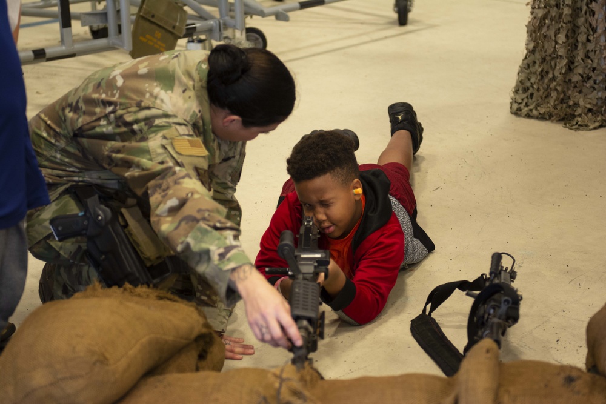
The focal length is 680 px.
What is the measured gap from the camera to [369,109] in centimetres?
377

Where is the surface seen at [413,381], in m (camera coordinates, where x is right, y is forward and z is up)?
(0.22, 1.37, -0.36)

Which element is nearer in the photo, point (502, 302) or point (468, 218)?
point (502, 302)

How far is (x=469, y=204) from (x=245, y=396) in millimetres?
1722

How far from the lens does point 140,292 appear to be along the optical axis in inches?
61.8

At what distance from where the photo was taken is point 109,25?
3965mm

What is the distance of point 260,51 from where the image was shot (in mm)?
1667

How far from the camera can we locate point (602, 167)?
3.10m

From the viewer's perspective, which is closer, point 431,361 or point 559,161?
point 431,361

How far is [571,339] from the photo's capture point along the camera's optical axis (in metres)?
1.98

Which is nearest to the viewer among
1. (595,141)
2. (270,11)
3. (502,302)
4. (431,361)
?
(502,302)

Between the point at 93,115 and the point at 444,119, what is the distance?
92.7 inches

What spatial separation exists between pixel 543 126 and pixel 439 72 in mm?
982

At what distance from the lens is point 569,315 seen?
2.09m

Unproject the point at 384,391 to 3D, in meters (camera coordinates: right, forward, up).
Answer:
(0.16, 1.34, -0.37)

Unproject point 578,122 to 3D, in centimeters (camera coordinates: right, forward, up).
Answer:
(143, 355, 41)

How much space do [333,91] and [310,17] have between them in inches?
77.5

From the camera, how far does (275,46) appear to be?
4.95 meters

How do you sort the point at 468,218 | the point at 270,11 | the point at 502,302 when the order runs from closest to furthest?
the point at 502,302
the point at 468,218
the point at 270,11

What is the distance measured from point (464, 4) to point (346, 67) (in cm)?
220

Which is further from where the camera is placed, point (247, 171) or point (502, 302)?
point (247, 171)

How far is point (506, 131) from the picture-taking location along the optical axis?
3.50 metres

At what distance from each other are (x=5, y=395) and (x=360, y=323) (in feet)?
3.50
